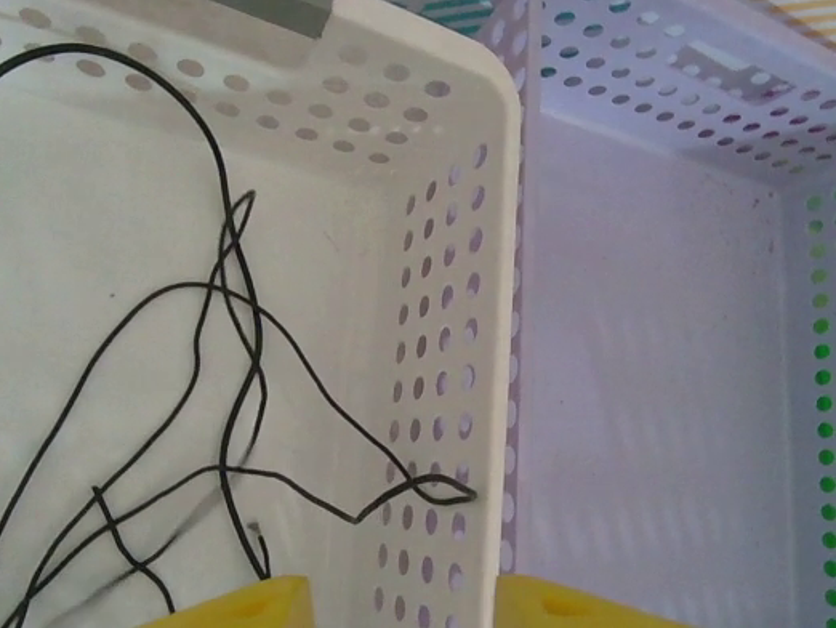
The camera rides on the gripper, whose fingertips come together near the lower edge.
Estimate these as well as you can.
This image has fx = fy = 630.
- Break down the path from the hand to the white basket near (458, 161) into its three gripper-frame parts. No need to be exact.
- Right by 21 mm, up by 42 mm and forward by 159 mm.
